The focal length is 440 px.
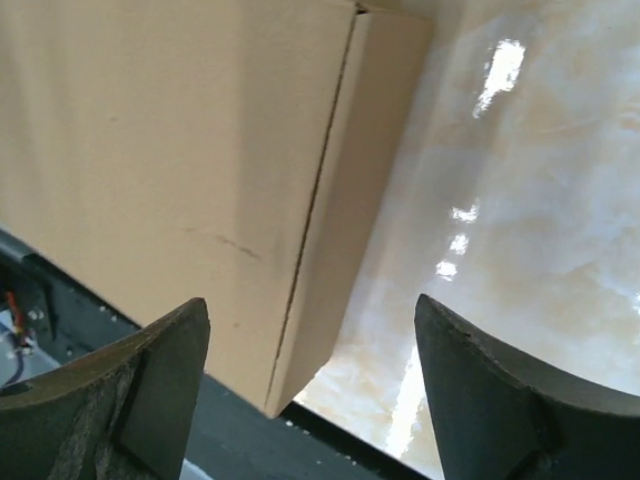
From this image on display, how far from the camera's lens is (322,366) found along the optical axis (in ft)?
0.817

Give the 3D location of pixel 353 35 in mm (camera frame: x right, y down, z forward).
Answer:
(10, -60, 128)

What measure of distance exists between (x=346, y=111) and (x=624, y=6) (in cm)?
9.6

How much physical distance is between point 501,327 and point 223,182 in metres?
0.140

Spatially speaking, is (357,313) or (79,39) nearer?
(79,39)

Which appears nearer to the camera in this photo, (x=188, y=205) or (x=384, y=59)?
(x=384, y=59)

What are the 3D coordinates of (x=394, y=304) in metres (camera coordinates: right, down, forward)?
(0.039, 0.034, 0.225)

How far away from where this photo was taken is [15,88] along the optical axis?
0.225m

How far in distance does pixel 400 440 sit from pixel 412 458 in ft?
0.042

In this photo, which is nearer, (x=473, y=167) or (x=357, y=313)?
(x=473, y=167)

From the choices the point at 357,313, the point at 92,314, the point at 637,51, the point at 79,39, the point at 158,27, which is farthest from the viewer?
the point at 92,314

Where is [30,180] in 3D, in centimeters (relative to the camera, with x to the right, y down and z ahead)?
(-16.6, -3.4, 25.0)

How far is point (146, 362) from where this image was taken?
93 mm

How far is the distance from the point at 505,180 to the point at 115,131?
0.559ft

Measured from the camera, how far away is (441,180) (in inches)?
7.50

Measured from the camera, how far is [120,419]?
8.1cm

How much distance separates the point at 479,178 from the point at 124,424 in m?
0.156

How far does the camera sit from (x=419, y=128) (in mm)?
188

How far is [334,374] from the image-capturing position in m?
0.265

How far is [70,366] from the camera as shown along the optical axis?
8.8cm

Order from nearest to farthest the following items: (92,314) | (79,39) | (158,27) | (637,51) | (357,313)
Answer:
(637,51) < (158,27) < (79,39) < (357,313) < (92,314)

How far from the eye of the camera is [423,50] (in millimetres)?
173
